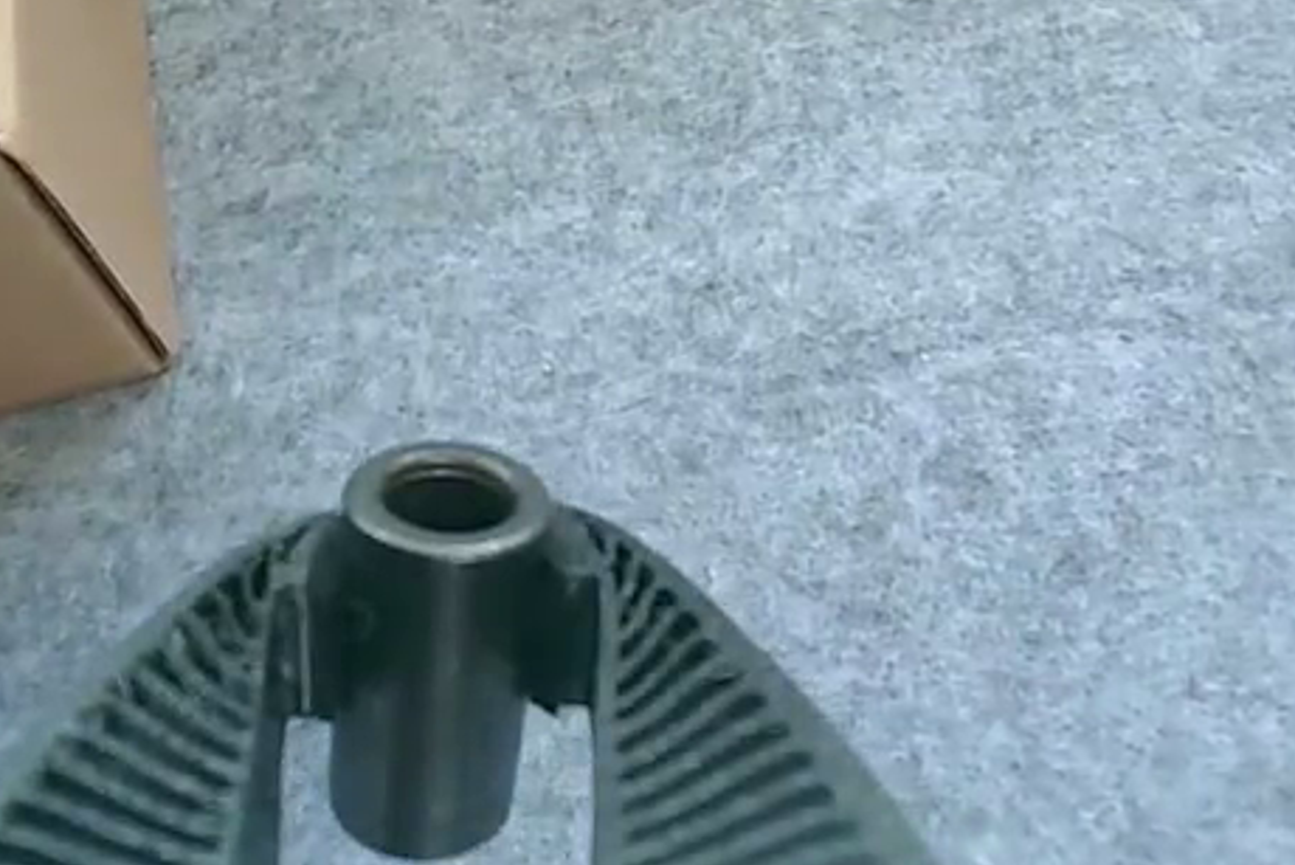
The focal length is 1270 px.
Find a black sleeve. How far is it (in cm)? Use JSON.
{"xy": [429, 629], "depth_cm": 11.1}
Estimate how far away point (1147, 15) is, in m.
0.25
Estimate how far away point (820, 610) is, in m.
0.20
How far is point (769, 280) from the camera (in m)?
0.23
